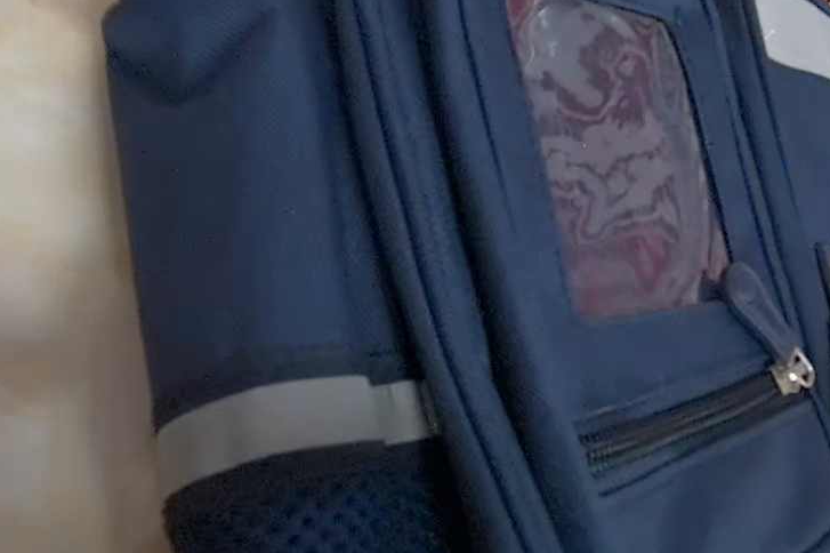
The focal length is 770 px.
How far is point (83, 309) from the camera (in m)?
0.143
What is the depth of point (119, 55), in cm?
15.2
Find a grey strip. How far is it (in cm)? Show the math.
Pixel: (281, 418)
Endpoints: (158, 453), (421, 395)
Span in the image = sqrt((421 - 158)**2 + (453 - 395)**2) = 269 px
Actual span ~ 4.5 cm
Distance = focal length * actual span / span in the image = 770 * 4.5 / 269 = 12.9 cm
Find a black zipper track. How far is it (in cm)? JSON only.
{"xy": [684, 427], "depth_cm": 17.7}
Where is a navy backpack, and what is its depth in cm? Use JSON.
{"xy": [593, 427], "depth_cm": 15.2}
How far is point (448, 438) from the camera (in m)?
0.135
